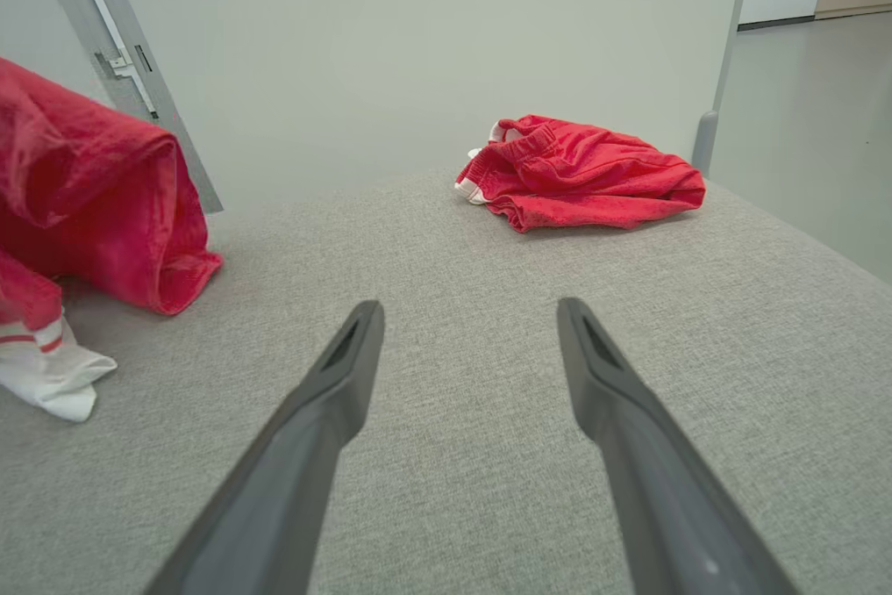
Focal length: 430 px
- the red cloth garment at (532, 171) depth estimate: 0.306m
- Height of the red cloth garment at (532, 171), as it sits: 0.064m
